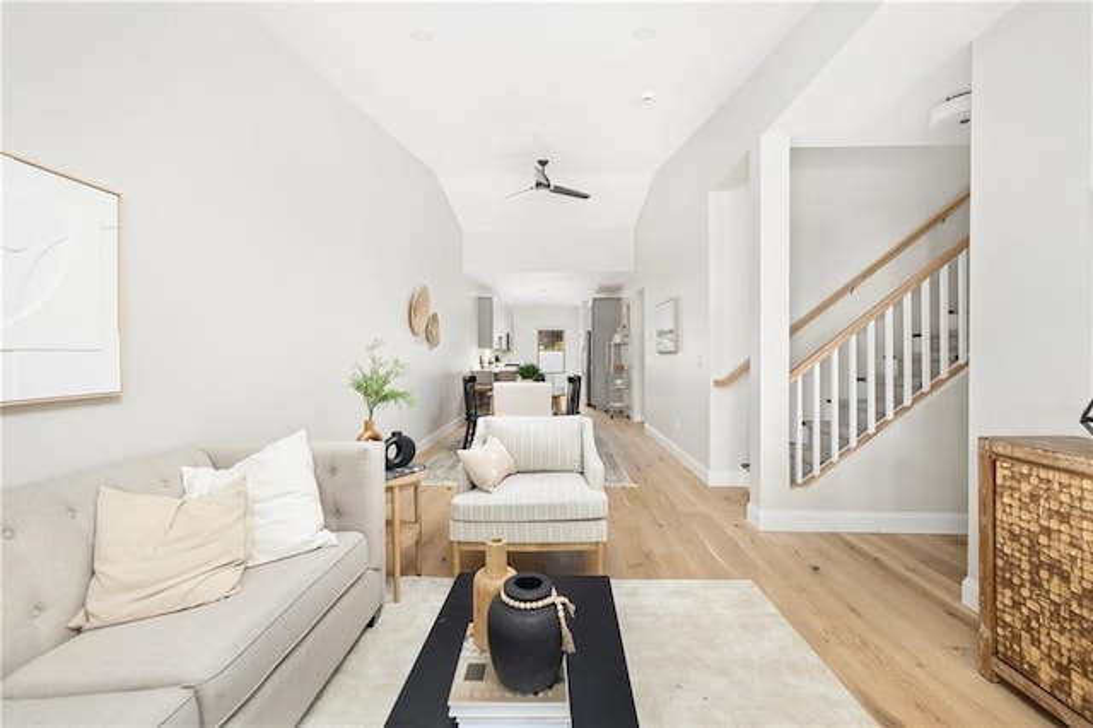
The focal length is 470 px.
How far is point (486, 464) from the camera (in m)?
2.443
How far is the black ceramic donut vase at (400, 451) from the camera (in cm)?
252.0
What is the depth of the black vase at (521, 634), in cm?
101.5
